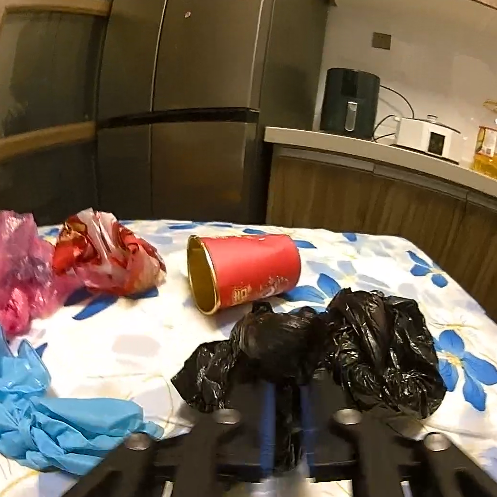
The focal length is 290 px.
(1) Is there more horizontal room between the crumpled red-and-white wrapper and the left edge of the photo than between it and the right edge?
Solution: no
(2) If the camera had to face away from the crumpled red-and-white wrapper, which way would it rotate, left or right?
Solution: right
